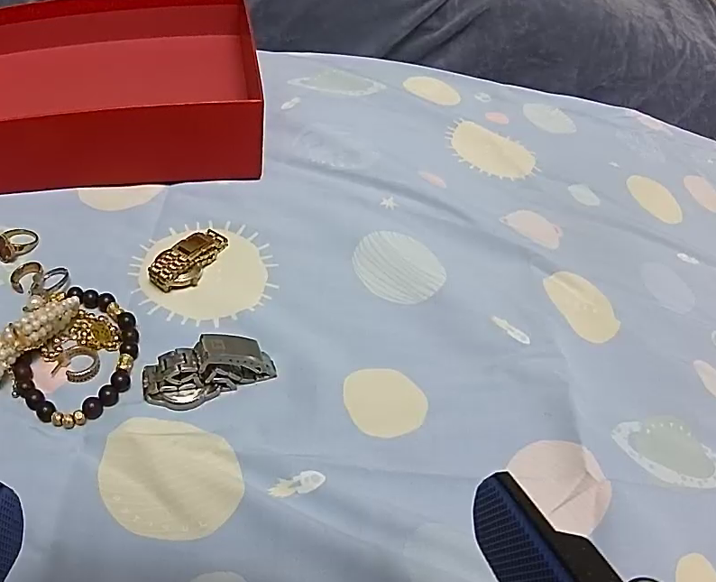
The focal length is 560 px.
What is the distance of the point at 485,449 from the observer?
0.696ft

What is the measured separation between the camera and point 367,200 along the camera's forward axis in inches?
12.17

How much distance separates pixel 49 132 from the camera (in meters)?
0.251

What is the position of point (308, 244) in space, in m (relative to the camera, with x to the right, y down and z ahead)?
(-0.024, -0.023, 0.277)

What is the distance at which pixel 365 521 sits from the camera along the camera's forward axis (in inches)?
7.16

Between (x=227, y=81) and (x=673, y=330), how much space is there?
1.130 feet

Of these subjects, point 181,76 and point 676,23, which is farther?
point 676,23

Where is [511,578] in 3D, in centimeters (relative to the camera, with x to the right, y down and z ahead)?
(3.2, 5.4, 9.4)

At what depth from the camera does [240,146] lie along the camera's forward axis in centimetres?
28.7

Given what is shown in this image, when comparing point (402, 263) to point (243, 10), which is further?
point (243, 10)

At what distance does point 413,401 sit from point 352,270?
2.99 inches

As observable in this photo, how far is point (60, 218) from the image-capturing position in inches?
10.34

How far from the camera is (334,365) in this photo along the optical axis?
22.8cm

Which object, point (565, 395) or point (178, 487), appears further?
point (565, 395)

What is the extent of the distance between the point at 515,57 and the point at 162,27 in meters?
0.620

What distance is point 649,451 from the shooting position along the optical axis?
0.224 meters

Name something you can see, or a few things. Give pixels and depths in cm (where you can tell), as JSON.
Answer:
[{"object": "dark bead bracelet", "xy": [86, 396]}, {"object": "empty red box", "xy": [72, 148], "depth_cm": 26.2}, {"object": "red-stone ring", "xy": [15, 244]}, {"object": "gold watch", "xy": [187, 261], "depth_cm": 24.9}, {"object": "pearl bracelet", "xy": [0, 355]}, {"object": "silver watch", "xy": [212, 369], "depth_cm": 21.5}]

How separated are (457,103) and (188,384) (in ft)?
1.049
